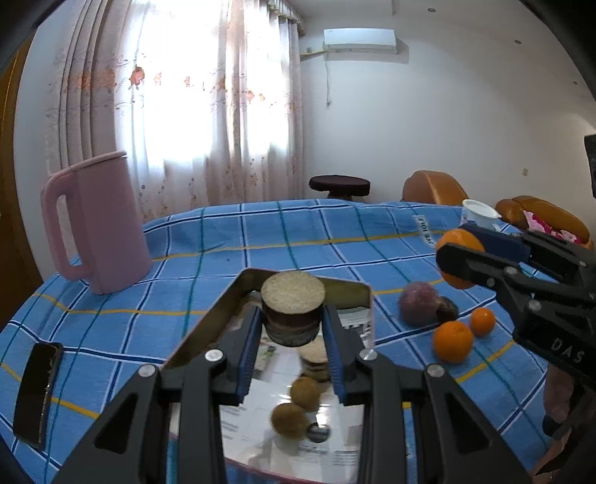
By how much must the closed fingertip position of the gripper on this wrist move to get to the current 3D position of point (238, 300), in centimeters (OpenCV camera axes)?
(-6.2, 1.9, 12.7)

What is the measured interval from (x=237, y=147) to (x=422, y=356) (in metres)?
1.55

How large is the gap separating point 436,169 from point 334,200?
2.32 metres

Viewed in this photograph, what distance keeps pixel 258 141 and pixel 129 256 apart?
1.65m

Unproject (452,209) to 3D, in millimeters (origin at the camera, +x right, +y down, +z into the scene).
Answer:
(426, -120, 484)

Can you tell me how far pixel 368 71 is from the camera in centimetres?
178.8

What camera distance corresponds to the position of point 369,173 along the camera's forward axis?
233.0 cm

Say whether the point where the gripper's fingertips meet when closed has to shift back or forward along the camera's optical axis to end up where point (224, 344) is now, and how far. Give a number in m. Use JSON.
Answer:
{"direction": "back", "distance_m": 0.045}

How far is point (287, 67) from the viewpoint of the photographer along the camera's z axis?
1685 millimetres

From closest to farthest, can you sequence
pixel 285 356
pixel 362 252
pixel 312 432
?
1. pixel 312 432
2. pixel 285 356
3. pixel 362 252

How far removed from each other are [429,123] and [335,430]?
107.21 inches

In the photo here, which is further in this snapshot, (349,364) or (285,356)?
(285,356)

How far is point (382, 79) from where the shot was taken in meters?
1.78

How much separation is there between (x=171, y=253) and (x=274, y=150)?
72.18 inches

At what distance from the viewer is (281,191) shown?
2117 mm

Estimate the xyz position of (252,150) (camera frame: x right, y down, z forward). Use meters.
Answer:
(-0.301, -0.803, 1.603)

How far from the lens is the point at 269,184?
2028 mm

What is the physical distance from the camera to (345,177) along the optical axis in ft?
7.31

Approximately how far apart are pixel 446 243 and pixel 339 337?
0.08 metres

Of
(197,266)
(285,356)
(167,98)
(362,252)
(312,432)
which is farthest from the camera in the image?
(167,98)

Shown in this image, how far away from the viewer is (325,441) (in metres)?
0.12

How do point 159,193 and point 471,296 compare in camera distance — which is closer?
point 471,296

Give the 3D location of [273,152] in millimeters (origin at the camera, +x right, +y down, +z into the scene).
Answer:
(-169, -946, 1946)

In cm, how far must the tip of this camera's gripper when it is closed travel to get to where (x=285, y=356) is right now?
9.5

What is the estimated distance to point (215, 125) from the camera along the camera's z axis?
3.798 ft

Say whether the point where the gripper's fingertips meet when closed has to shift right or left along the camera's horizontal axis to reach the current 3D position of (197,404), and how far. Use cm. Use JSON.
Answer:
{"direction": "left", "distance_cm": 2.7}

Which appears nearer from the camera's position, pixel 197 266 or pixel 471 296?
pixel 471 296
